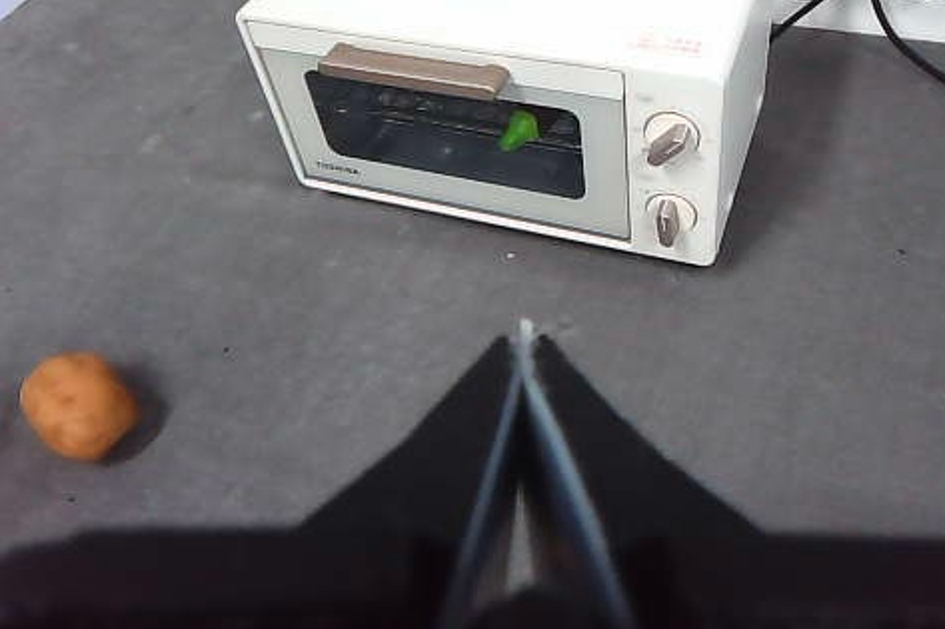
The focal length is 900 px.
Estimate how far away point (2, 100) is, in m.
0.949
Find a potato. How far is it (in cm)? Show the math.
Pixel: (76, 404)
Edge pixels: (39, 366), (116, 442)
Size in the image = sqrt((116 - 39)^2 + (442 - 366)^2) = 108 px
Real size ≈ 7.7 cm
Depth = focal length * real size / size in the image = 900 * 7.7 / 108 = 64.2 cm
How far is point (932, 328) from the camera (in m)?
0.645
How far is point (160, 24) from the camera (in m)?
1.032
